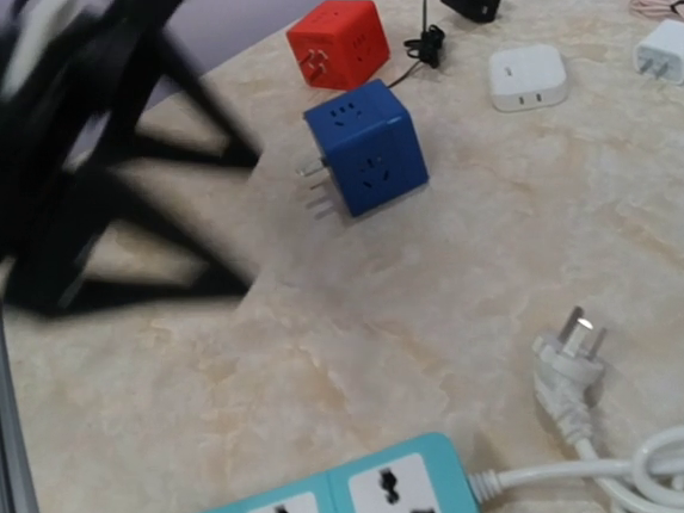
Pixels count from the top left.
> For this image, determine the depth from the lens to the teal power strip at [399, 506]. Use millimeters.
The depth of the teal power strip at [399, 506] is 240mm.
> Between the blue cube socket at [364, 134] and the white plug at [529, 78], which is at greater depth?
Given the blue cube socket at [364, 134] and the white plug at [529, 78], the farther one from the lens is the white plug.
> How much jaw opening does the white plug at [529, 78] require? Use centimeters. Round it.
In reality, the white plug at [529, 78] is 6cm wide.
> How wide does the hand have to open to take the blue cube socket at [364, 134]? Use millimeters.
Measured across, the blue cube socket at [364, 134] comes to 59mm.
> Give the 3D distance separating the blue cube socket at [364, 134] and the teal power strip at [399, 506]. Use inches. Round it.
Measured in 3D, the distance from the blue cube socket at [364, 134] to the teal power strip at [399, 506] is 9in.
